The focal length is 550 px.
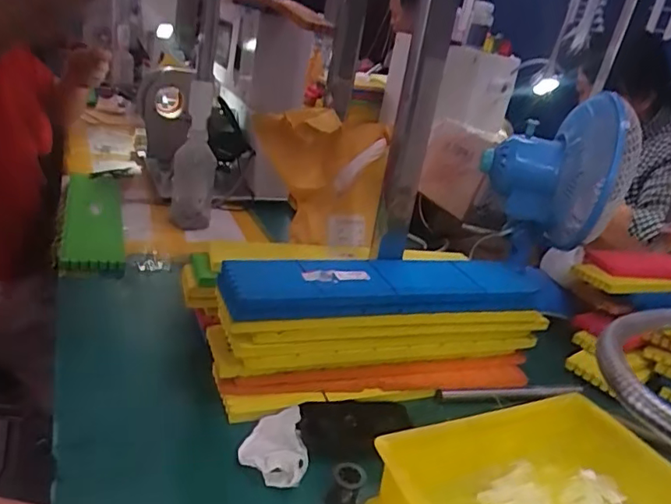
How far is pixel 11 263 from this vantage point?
1.104m

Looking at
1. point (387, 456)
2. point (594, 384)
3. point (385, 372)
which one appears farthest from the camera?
point (594, 384)

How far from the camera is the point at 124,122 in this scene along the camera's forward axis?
137.3 cm

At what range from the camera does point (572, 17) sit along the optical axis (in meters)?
1.002

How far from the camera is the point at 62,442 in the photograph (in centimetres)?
45.9

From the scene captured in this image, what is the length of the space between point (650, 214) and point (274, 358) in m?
0.946

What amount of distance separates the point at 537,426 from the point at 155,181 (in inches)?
30.66

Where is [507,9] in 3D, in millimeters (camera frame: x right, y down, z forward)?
(359, -504, 1155)

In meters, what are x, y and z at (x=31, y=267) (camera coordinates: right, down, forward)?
(-0.608, 0.030, 1.108)

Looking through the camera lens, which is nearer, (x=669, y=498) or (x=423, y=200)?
(x=669, y=498)

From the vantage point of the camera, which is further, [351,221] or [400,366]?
[351,221]

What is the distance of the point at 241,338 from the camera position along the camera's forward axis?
1.634ft

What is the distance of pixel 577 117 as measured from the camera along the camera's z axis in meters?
0.736

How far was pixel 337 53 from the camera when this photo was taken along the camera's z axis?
2.570 ft

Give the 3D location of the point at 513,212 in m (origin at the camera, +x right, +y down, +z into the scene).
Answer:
(0.254, -0.056, 0.788)

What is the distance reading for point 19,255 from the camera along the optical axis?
1.095m

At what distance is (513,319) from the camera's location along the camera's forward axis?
61.8 centimetres

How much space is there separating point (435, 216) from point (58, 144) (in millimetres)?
793

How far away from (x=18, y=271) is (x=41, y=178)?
0.194 m

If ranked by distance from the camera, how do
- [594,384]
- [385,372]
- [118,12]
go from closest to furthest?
[385,372] < [594,384] < [118,12]

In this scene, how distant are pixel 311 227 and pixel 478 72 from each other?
567 millimetres

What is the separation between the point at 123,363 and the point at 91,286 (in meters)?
0.162

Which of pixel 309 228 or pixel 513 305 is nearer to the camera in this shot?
pixel 513 305
